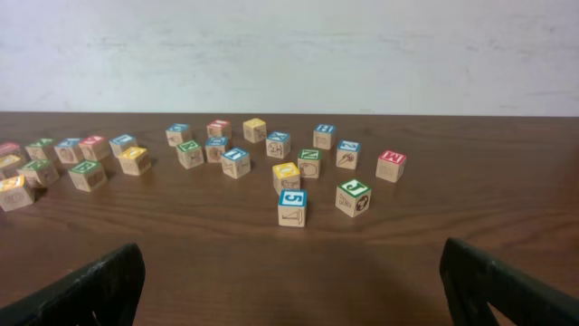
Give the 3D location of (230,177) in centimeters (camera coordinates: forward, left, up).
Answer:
(42.5, 8.1, -2.4)

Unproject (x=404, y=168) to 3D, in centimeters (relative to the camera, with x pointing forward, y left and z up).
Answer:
(43.5, -17.5, -1.1)

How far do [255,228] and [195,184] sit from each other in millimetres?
127

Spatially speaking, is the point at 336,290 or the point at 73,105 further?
the point at 73,105

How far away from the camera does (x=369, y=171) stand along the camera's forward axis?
433mm

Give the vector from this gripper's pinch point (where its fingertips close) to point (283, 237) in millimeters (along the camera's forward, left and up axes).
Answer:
(231, 3, -49)

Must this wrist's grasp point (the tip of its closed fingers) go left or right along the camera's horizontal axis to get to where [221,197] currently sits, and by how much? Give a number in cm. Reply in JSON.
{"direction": "left", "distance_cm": 8.6}

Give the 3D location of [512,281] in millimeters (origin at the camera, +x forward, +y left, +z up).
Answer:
(65, -51, -27)

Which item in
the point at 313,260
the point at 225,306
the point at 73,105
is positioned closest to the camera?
the point at 225,306

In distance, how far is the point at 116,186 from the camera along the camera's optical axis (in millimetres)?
411

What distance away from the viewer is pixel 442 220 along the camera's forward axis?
34.3cm

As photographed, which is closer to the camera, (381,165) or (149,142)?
(381,165)

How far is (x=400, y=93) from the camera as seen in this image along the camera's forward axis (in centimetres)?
58.1

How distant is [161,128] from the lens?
0.572 meters

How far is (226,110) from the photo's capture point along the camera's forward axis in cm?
62.8

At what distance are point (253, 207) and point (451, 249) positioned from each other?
298 millimetres

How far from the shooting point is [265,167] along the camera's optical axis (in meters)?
0.445

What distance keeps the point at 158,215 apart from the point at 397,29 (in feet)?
1.618

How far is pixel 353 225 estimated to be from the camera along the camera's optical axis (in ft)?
1.111

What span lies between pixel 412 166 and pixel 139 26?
0.548 m

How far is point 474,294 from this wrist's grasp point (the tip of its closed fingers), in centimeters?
5.4

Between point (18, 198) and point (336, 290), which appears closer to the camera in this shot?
point (336, 290)

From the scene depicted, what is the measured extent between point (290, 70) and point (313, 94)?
0.067 m

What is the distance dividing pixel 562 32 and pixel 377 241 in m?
0.523

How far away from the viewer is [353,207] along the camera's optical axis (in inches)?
13.52

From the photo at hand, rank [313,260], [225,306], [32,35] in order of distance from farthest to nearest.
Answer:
[32,35], [313,260], [225,306]

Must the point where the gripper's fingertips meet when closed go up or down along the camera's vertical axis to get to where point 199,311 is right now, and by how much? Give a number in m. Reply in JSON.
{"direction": "down", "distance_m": 0.095}
